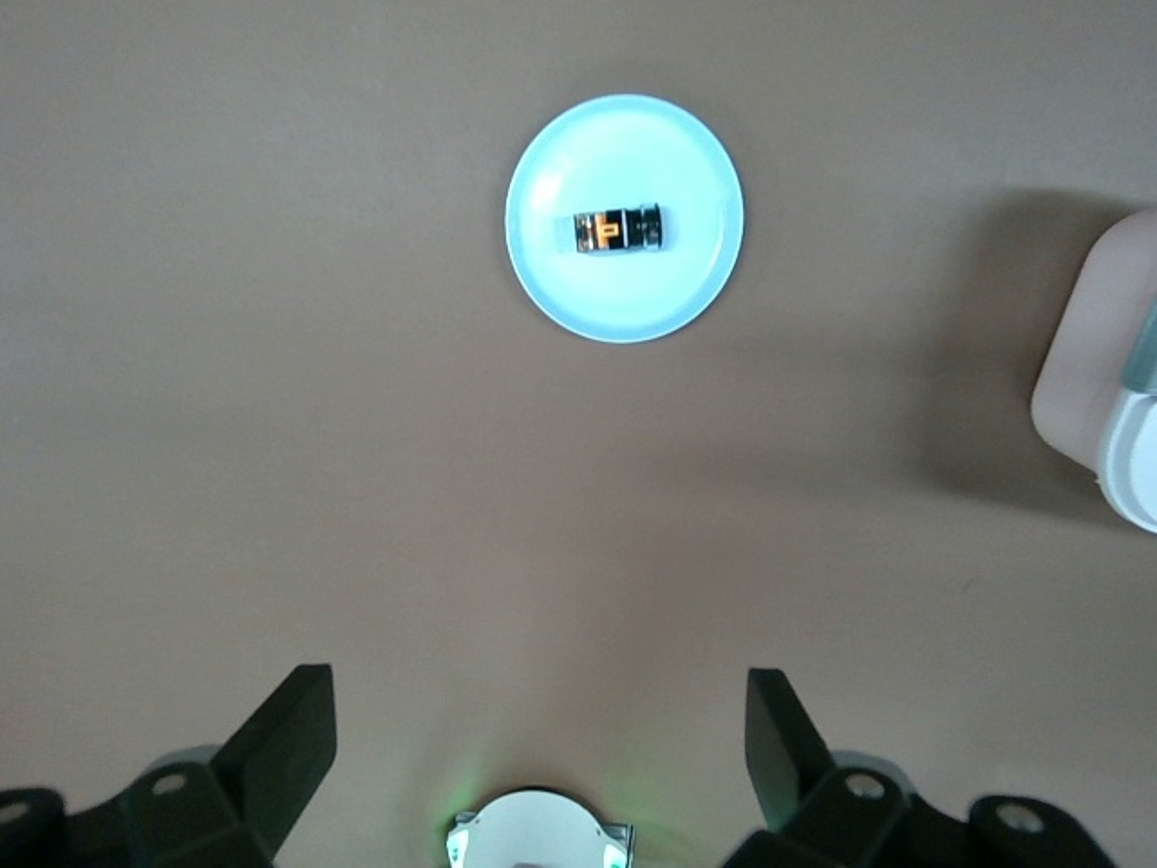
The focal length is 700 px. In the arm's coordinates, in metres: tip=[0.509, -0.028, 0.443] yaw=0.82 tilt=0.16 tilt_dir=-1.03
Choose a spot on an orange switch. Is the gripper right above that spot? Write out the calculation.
Orange switch: pixel (617, 230)
Spot straight below the gripper: (595, 387)
Gap right in the picture ≈ 0.021 m
Gap up in the picture ≈ 0.126 m
Picture right, in the arm's axes = (cos(yaw), sin(yaw)) = (cos(0.82), sin(0.82)) = (0.682, 0.731)
Picture up, in the arm's axes = (-sin(yaw), cos(yaw)) = (-0.731, 0.682)
Move = gap right × picture right + gap up × picture up = 0.021 × (0.682, 0.731) + 0.126 × (-0.731, 0.682) = (-0.078, 0.101) m
Target = tip + move = (0.509, -0.028) + (-0.078, 0.101) = (0.431, 0.073) m
Distance to move = √((-0.078)² + 0.101²) = 0.128 m
Lined up (within 0.02 m)? 0.128 ≥ 0.02, so no
